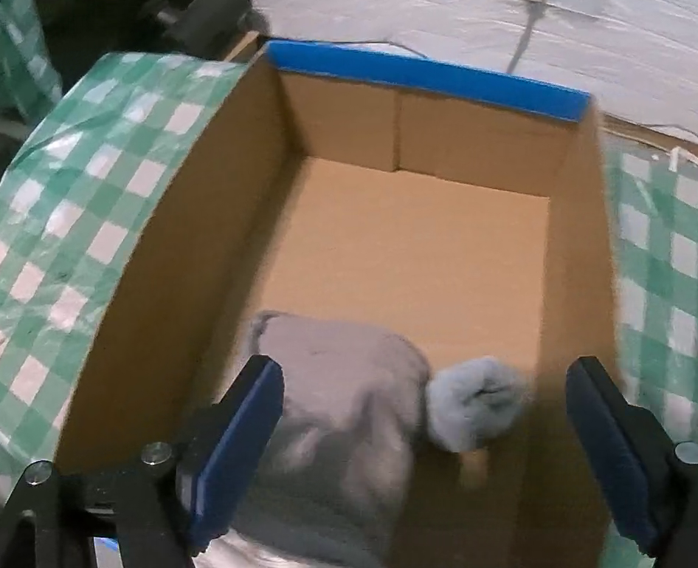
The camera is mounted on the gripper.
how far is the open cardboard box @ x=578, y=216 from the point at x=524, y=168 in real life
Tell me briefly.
8.0 centimeters
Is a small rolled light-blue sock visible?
yes
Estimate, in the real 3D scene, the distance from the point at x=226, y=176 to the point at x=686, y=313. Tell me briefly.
Approximately 34.3 centimeters.
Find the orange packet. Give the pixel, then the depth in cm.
I can't tell, because I don't see any orange packet.
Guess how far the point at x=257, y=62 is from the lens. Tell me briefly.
Roughly 26.8 centimeters from the viewpoint.
